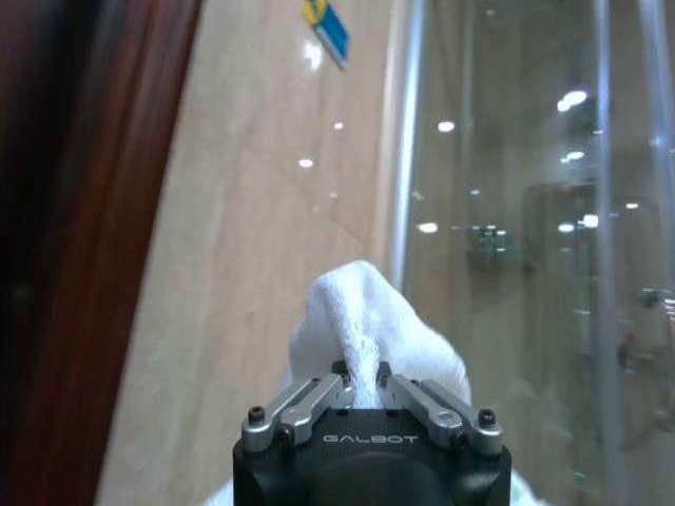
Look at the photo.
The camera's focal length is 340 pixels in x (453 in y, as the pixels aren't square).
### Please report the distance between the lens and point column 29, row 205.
Roughly 33 centimetres from the viewpoint.

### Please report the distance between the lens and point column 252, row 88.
Roughly 46 centimetres from the viewpoint.

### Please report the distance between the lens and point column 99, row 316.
Roughly 30 centimetres from the viewpoint.

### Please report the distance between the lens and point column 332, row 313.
Roughly 20 centimetres from the viewpoint.

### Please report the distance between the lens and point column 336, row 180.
Roughly 62 centimetres from the viewpoint.

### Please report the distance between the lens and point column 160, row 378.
Roughly 35 centimetres from the viewpoint.

